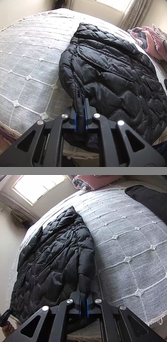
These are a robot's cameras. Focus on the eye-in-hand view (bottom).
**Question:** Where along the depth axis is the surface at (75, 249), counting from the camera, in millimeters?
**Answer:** ~176 mm

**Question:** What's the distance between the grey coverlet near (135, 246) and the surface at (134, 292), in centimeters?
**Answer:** ~9.0 cm

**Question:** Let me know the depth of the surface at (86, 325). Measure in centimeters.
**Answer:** ~10.1 cm

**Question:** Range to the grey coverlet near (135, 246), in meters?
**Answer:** ~0.137 m

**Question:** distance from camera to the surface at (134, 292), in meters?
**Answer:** ~0.101 m

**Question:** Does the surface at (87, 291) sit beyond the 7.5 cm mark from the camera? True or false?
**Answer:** true

